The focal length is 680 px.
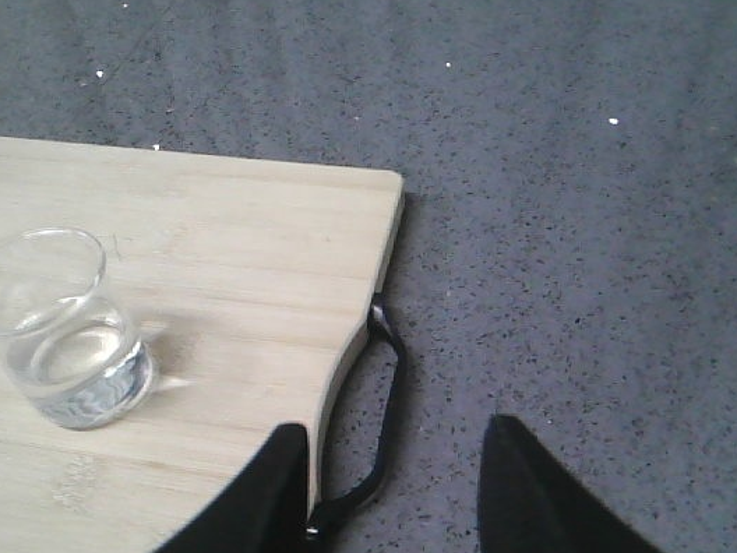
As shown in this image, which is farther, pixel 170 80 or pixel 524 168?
pixel 170 80

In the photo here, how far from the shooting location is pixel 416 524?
242 mm

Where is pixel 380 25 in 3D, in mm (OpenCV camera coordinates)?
(9, -182, 499)

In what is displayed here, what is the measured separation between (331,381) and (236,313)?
5.5 cm

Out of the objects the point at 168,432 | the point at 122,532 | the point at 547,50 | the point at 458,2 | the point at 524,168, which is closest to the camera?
the point at 122,532

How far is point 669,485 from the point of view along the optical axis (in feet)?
0.804

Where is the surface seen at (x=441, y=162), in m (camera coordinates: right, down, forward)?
(0.042, -0.064, 0.385)

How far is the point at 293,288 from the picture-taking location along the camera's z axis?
0.301 m

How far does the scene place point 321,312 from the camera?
0.951 ft

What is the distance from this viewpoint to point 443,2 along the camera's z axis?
0.519 metres

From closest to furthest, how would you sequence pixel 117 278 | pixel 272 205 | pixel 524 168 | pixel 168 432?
pixel 168 432
pixel 117 278
pixel 272 205
pixel 524 168

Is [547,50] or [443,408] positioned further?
[547,50]

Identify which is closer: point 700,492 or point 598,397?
point 700,492

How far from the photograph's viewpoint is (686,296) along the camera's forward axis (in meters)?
0.305

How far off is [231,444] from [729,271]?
23.5cm

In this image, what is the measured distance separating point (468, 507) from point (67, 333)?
0.156m

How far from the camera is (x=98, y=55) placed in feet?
1.624

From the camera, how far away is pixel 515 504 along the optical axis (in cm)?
8.6

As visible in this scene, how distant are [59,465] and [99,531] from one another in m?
0.033

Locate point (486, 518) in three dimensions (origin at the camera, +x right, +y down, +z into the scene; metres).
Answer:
(0.018, 0.036, 0.101)

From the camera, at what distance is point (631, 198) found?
353 millimetres

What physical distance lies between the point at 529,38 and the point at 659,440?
31.5cm

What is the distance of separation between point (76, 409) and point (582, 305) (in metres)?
0.211
